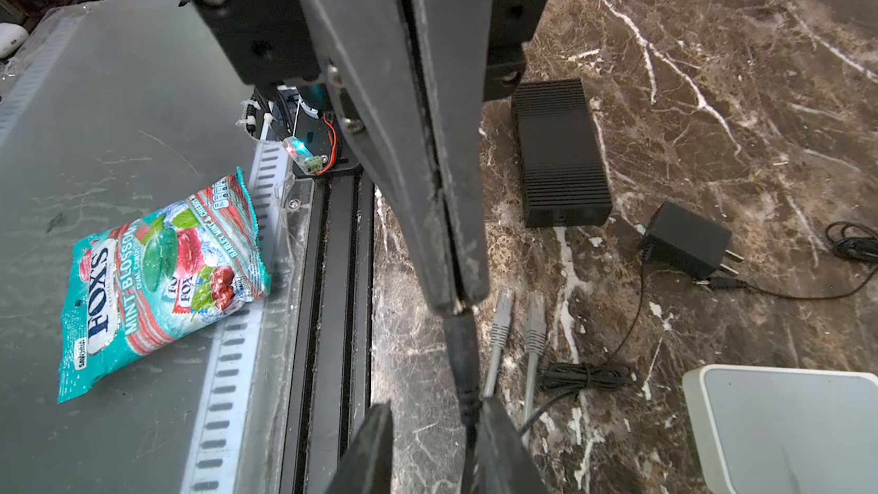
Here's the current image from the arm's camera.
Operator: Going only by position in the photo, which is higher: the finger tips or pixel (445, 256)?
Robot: pixel (445, 256)
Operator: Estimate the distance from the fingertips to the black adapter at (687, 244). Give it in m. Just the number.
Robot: 0.250
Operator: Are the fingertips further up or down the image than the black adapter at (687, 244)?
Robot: down
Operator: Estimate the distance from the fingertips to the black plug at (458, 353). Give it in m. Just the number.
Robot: 0.022
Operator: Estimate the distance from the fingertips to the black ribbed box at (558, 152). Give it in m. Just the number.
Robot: 0.262
